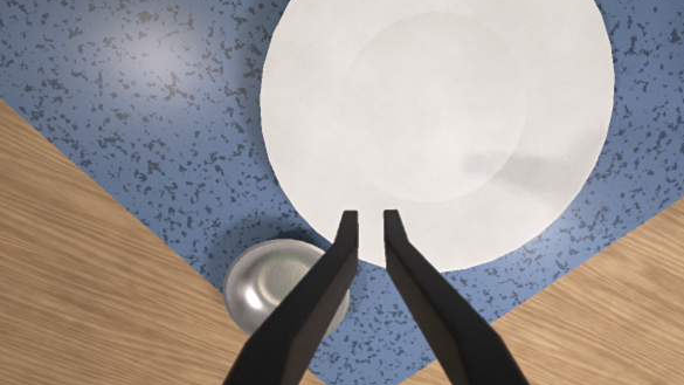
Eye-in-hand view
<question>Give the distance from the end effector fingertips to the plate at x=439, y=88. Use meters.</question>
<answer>approx 0.144 meters</answer>
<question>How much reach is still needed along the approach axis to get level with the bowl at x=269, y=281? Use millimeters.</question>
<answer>That'd be 121 millimeters.</answer>
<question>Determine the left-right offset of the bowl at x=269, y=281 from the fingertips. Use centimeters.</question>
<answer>About 8.4 centimeters to the left.</answer>
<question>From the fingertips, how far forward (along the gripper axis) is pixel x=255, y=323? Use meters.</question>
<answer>0.108 meters along the approach axis.</answer>
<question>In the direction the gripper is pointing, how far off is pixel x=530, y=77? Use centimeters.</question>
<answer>12.7 centimeters along the approach axis.</answer>
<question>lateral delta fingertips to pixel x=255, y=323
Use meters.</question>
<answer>0.095 meters to the left or so.</answer>
